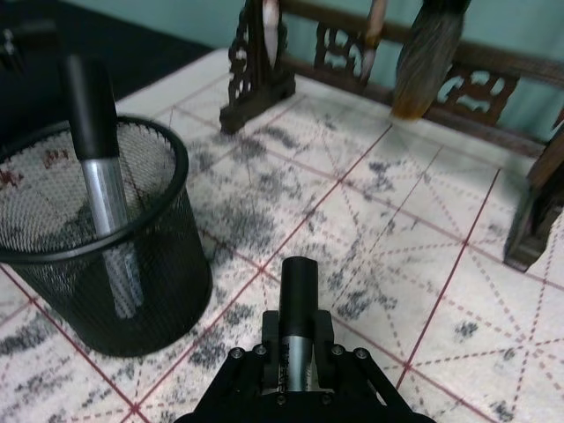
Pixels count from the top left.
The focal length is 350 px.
Q1. The point at (501, 285) is how far from the camera?
A1. Around 20.6 cm.

Q2. Would you say the point at (414, 189) is behind the marker near (298, 294), depth-wise, from the camera's view?
A2. Yes.

Q3. Has the point at (353, 327) got more than 40 cm of space between it and the camera?
A3. No.

Q4. Can you estimate how far the marker near (298, 294) is from the point at (289, 331)?
A4. Around 1.7 cm.

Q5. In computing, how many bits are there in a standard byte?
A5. Eight

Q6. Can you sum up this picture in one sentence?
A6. A black gripper holds a black and silver pen-like object over a white mat with red grid lines, near a black mesh cup and a dark wooden rack with hanging brushes.

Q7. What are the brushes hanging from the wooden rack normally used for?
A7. Calligraphy or ink painting

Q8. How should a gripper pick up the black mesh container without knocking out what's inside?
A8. Grip it gently by the rim or sides and keep it upright.

